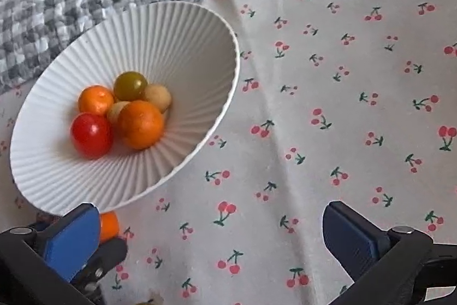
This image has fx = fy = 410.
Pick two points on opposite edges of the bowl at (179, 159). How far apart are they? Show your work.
Real size ≈ 21.2 cm
Edges: (29, 202), (217, 14)
Apparent size = √((217 − 29)² + (202 − 14)²) = 266 px
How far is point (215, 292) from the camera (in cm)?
23.2
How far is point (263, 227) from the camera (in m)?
0.250
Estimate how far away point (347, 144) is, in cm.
26.1
